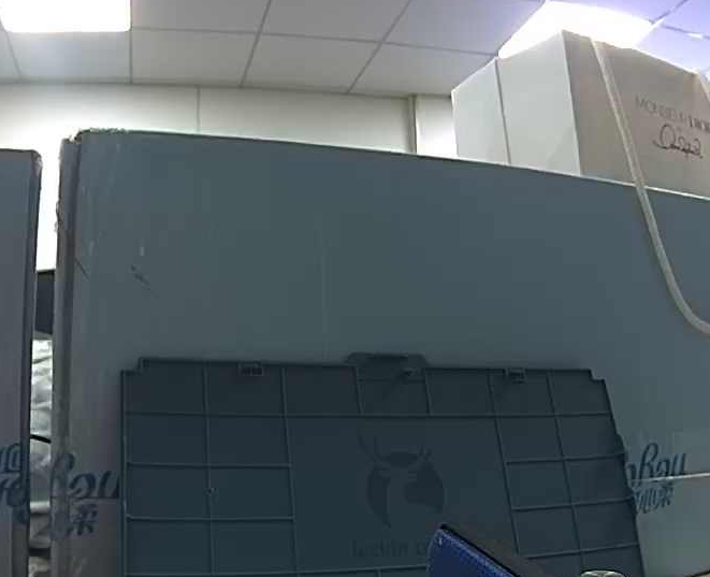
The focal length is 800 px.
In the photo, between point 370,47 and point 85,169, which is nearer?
point 85,169

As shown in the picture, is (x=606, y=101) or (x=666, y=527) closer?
(x=666, y=527)

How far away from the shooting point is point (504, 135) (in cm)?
43.8

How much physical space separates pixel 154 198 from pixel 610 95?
9.24 inches

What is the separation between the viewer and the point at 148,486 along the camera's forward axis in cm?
25.5

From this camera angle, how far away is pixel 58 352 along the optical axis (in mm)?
269

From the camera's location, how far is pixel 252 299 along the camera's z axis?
0.296 metres

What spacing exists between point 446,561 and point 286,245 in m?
0.191

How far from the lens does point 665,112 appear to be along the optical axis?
425 millimetres

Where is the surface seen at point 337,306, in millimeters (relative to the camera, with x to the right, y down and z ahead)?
(-7, 7, 307)

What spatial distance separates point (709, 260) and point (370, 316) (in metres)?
0.196

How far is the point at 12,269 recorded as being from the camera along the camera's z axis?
0.289 m

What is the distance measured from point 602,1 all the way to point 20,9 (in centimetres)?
252.8

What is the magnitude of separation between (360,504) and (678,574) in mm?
183

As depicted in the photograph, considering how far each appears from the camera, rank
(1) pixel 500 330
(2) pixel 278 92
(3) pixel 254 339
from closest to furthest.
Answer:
(3) pixel 254 339
(1) pixel 500 330
(2) pixel 278 92

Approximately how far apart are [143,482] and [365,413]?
0.086 m

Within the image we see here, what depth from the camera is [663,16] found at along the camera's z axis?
3396 mm

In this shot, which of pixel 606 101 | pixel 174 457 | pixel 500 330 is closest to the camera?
pixel 174 457

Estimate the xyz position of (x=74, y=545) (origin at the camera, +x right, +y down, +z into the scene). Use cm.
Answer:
(-9.6, 9.0, 25.8)

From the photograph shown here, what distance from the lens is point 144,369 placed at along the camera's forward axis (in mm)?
274

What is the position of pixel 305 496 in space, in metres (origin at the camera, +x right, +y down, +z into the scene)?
(-0.016, 0.071, 0.270)

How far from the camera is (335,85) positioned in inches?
164.45

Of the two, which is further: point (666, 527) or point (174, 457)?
point (666, 527)
